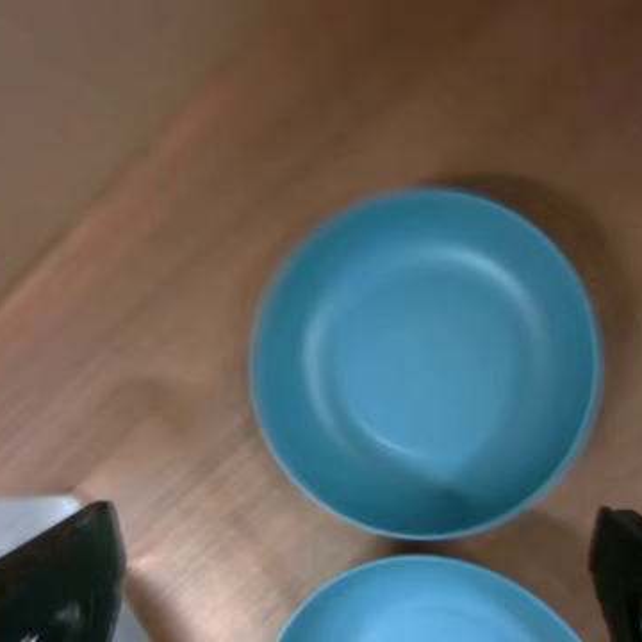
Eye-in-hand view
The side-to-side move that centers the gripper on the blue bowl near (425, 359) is 3 centimetres to the right.
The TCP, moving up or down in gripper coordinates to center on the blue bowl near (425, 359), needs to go 11 centimetres down.
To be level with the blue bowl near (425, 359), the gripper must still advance 26 centimetres.
